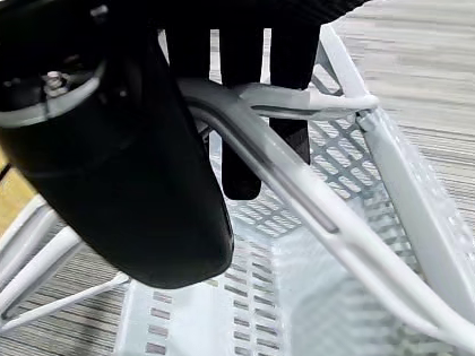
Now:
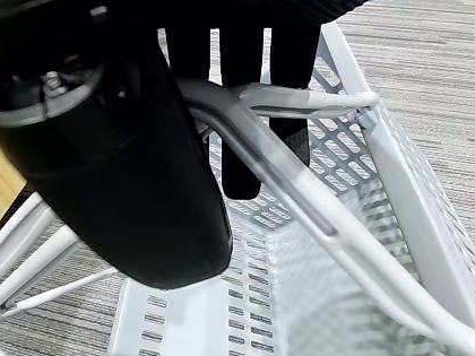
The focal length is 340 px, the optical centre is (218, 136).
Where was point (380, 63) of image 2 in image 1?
[413, 51]
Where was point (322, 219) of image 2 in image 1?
moved
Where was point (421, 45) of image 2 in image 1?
[458, 30]
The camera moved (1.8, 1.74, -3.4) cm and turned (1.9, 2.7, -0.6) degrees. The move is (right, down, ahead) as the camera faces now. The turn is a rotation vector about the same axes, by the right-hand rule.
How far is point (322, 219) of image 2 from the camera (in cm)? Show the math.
In image 1: it moved, so can't triangulate
Estimated depth ≈ 10.5 cm
